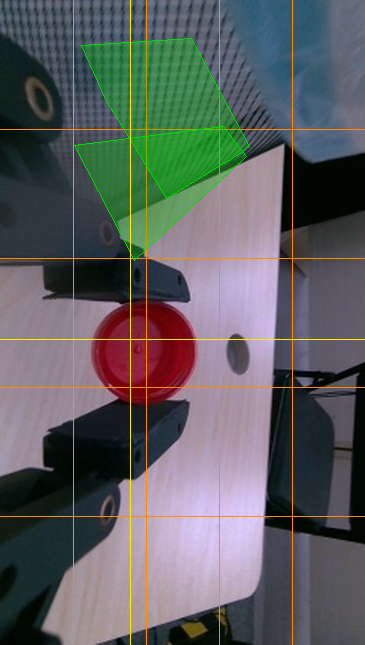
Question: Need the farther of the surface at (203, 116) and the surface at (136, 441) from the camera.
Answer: surface at (203, 116)

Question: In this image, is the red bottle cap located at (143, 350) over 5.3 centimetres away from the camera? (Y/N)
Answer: Y.

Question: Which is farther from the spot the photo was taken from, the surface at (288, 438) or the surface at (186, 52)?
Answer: surface at (288, 438)

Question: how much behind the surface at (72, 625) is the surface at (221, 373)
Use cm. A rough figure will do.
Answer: 16

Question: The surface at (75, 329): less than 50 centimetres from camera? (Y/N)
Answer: Y.

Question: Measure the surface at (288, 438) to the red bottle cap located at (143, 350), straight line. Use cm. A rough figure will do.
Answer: 97

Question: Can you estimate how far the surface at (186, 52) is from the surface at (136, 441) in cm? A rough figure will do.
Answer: 13

